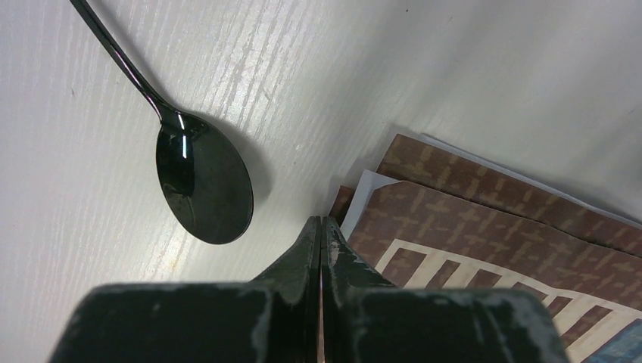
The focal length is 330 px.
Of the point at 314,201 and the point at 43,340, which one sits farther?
the point at 43,340

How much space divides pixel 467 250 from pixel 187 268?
0.140 meters

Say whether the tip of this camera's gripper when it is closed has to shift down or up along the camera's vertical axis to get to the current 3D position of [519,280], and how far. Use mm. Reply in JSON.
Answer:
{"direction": "down", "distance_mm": 29}

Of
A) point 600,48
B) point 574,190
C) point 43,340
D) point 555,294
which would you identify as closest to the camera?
point 600,48

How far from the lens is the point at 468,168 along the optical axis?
0.436 ft

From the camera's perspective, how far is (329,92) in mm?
124

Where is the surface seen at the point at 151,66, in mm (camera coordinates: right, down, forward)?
(-66, -44, 122)

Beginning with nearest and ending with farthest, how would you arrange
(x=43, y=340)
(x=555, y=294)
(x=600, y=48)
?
(x=600, y=48) → (x=555, y=294) → (x=43, y=340)

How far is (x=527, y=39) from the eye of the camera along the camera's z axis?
112 mm

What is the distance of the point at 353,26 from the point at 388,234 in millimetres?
86

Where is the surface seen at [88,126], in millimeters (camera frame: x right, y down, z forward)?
(-99, -23, 135)

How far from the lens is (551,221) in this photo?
143 mm

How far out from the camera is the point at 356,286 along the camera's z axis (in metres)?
0.074

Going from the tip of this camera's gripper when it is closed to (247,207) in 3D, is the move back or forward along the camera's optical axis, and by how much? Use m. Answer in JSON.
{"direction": "back", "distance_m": 0.019}

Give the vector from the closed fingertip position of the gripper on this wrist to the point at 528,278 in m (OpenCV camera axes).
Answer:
(0.100, 0.028, 0.008)

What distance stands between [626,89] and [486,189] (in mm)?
59

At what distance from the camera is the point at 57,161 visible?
0.143 metres

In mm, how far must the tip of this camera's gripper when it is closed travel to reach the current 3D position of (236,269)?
55

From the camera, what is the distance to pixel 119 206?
0.502 feet

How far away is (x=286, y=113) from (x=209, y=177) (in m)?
0.040

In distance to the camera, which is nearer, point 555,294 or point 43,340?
point 555,294

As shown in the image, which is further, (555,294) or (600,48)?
(555,294)

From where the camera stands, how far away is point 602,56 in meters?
0.114

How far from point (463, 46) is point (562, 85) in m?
0.040

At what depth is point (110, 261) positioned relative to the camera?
16.9 cm

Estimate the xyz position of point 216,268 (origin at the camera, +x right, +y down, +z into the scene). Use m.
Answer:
(-0.057, 0.045, 0.169)

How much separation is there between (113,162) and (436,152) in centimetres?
13.8
